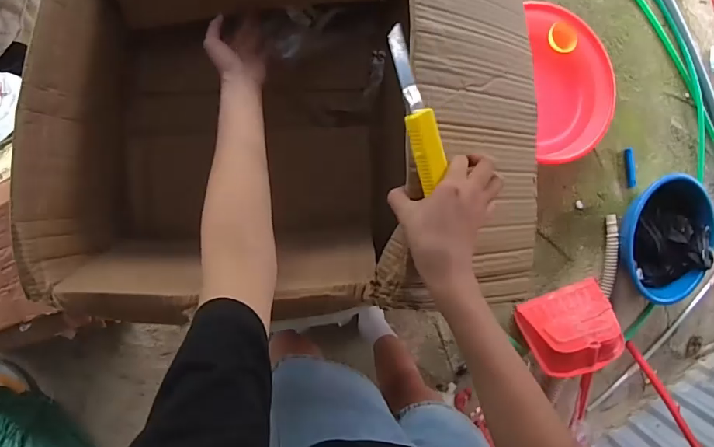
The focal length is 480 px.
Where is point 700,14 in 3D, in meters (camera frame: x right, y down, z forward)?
(1.381, -0.720, 1.370)

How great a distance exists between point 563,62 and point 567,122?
0.597 ft

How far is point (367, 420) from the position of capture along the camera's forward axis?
0.624m

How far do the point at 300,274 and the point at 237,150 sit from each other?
0.154 m

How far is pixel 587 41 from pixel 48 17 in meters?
1.342

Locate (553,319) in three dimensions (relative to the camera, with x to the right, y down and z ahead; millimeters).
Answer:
(569, 289, 1279)

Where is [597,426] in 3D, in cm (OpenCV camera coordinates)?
(84.7, 72.9, 140.5)

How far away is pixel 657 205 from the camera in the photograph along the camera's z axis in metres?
1.337

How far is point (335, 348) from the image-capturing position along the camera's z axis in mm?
1297

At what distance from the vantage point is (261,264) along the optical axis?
1.303ft

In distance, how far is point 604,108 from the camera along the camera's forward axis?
1.281m

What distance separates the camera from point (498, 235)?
52.8cm

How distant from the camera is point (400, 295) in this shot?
1.602ft

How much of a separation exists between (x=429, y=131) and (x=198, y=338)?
10.67 inches

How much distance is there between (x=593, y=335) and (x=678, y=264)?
1.475 ft

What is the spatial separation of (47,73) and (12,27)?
0.451 metres

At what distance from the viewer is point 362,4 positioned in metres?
0.636

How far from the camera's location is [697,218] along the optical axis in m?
1.268
